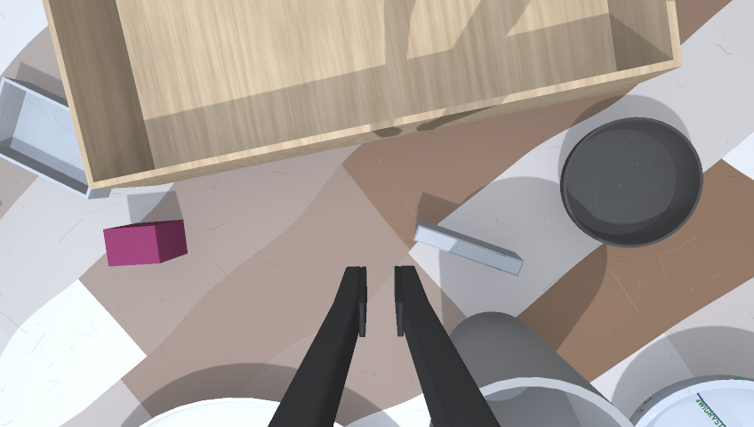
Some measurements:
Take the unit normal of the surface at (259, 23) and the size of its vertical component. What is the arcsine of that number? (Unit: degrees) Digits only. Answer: 90
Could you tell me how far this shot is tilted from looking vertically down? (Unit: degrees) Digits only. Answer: 10
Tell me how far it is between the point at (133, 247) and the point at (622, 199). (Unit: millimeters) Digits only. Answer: 248
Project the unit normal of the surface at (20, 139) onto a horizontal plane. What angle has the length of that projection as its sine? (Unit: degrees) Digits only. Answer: 0
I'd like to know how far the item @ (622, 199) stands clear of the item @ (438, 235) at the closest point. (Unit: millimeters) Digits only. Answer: 30
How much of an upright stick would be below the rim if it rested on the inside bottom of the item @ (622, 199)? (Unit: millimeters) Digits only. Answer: 13
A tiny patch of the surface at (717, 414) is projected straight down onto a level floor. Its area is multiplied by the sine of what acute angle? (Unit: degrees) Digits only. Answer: 90
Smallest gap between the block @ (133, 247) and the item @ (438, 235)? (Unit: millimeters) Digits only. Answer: 131
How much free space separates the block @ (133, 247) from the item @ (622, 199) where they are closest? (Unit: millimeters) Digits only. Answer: 202
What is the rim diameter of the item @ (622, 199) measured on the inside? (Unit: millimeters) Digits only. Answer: 57
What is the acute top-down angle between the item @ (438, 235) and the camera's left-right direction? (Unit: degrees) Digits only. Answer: 18
